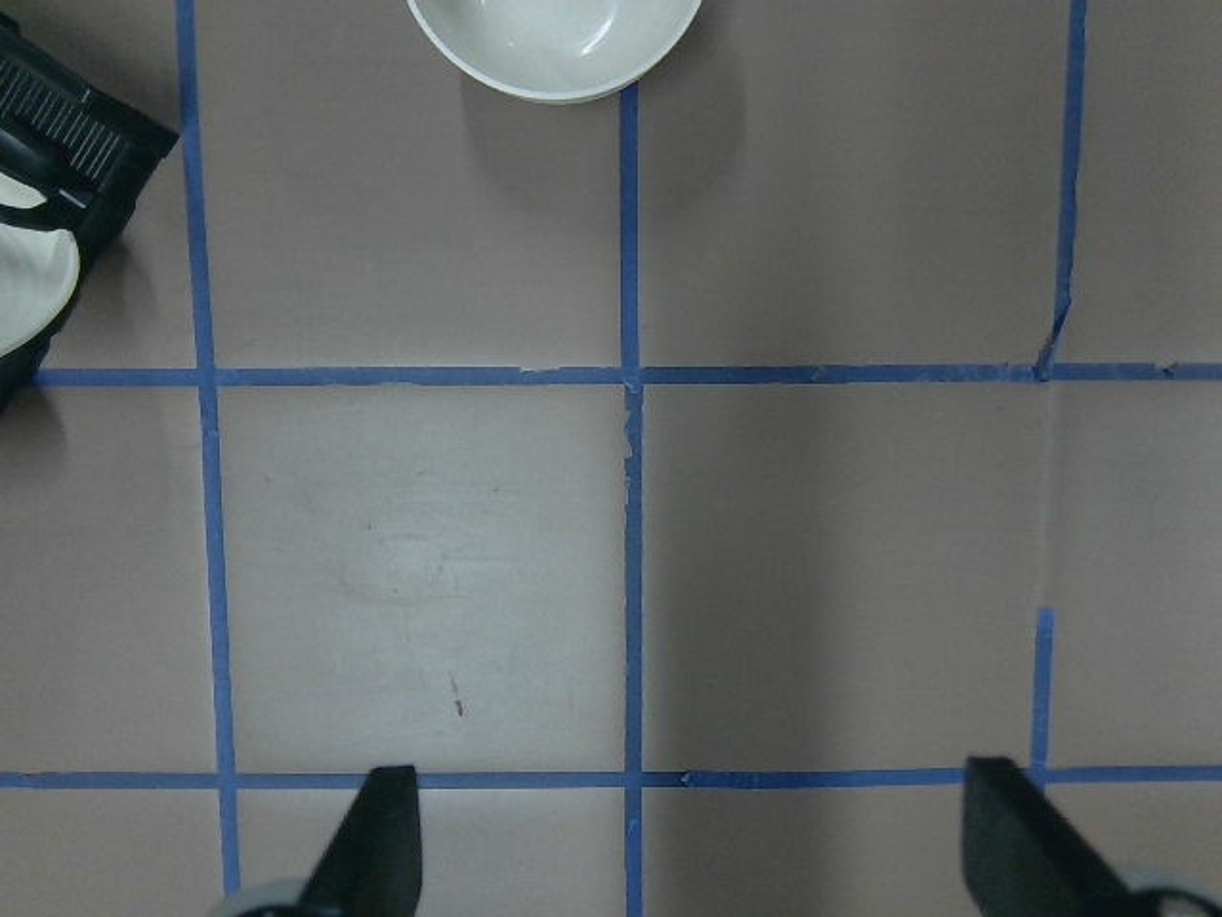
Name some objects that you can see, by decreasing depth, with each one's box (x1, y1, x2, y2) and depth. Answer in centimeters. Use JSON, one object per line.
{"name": "white bowl", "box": [409, 0, 701, 103], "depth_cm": 46.7}
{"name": "black dish rack", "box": [0, 13, 178, 411], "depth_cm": 45.7}
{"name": "white plate", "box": [0, 172, 80, 357], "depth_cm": 45.0}

